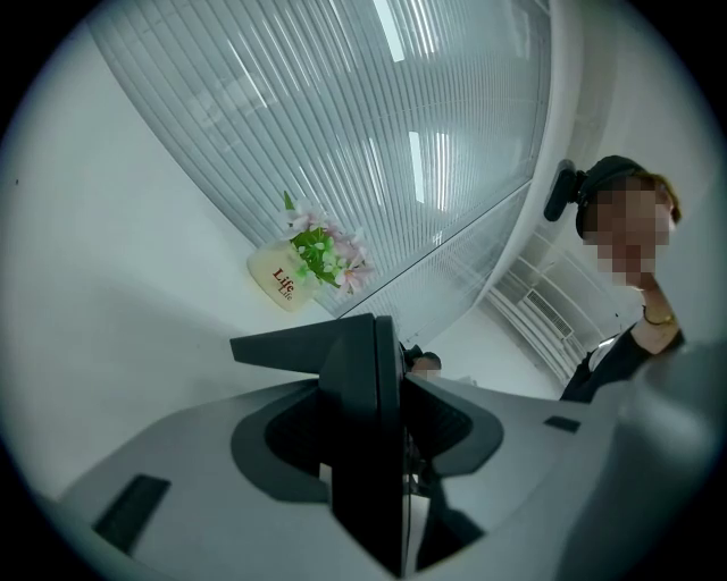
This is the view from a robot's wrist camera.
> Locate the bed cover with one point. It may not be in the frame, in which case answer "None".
None
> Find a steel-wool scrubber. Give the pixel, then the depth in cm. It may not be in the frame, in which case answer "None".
None
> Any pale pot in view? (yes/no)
Yes
